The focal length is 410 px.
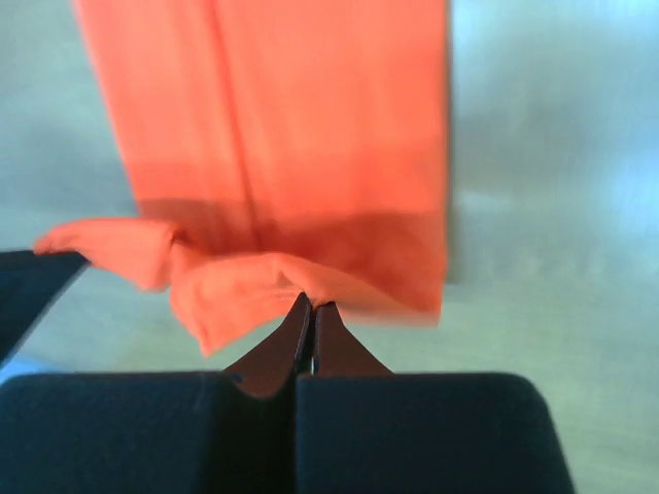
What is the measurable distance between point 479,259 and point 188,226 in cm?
19.2

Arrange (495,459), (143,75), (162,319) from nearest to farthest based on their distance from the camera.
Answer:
(495,459)
(143,75)
(162,319)

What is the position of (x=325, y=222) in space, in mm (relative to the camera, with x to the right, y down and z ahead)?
(-4, -15, 227)

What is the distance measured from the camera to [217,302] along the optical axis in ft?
0.594

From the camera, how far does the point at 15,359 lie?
0.570 meters

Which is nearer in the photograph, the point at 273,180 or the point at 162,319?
the point at 273,180

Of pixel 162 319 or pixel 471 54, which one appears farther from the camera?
pixel 162 319

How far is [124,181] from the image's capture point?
0.983ft

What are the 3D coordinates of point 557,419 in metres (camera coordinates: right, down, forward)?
(0.127, 0.096, 0.225)

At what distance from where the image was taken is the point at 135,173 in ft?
0.943

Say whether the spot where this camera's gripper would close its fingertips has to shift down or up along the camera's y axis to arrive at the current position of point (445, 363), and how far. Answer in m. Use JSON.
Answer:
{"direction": "down", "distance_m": 0.049}

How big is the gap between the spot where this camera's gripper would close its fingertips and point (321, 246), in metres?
0.088

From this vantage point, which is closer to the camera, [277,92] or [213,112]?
[277,92]

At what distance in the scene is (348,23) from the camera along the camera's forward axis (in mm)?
177

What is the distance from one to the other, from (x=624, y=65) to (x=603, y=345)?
127mm

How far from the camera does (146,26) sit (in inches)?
8.92

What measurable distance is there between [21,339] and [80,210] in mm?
151

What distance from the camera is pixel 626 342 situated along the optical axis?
19.0 cm

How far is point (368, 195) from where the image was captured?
208mm

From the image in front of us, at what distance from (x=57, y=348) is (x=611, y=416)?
556 millimetres

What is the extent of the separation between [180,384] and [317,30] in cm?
18.8

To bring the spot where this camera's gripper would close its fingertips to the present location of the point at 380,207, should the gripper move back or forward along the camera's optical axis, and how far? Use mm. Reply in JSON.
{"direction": "forward", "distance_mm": 59}

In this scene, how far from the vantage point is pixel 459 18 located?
165 mm

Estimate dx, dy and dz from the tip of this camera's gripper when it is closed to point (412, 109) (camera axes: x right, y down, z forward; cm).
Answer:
(4.2, -8.2, 3.2)

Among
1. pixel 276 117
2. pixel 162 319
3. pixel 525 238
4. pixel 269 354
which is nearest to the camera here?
pixel 269 354

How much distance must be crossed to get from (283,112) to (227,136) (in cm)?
4.2

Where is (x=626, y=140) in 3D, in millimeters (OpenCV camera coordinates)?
(116, -43, 158)
